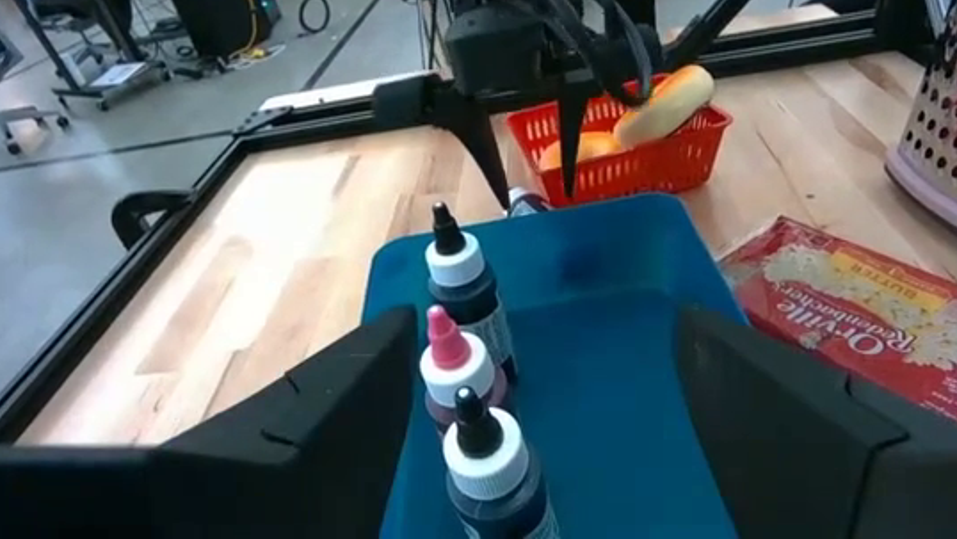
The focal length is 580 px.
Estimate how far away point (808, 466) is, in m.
0.069
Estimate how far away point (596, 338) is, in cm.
34.8
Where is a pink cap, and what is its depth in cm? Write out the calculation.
Pixel: (447, 342)
Edges: (446, 314), (452, 369)
Size in the image = sqrt((452 - 446)^2 + (369 - 314)^2) = 55 px
Actual size: about 2.2 cm
Depth = focal length * actual size / size in the image = 580 * 2.2 / 55 = 23.2 cm
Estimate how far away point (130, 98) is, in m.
3.832
